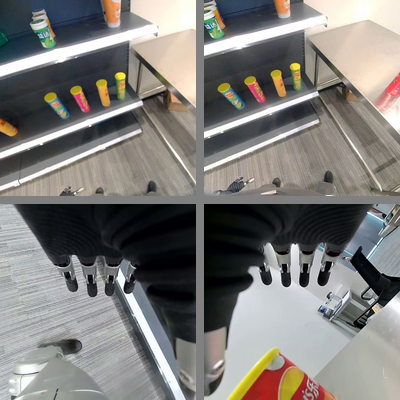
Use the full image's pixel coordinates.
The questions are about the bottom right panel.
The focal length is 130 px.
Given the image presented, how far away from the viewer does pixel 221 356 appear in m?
0.064

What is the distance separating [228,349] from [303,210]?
1.000 meters

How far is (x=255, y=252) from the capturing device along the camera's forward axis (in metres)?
0.057

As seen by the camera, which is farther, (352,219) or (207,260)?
(352,219)

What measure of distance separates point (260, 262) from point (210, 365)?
0.186 ft

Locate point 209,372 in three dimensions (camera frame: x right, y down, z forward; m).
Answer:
(-0.047, 0.036, 0.060)

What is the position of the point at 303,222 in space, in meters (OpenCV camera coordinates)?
(0.000, -0.041, 0.070)

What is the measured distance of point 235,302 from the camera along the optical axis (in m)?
0.061

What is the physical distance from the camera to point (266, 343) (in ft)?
3.265

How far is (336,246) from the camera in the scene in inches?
3.83

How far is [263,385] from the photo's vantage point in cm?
9.4

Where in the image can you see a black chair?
(377, 285)

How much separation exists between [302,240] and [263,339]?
3.391 ft

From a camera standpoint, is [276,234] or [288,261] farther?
[288,261]

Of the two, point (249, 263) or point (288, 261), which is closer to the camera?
point (249, 263)

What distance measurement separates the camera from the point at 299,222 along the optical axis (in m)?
0.069

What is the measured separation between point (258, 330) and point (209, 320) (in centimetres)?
108.3

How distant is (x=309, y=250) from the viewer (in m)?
0.139
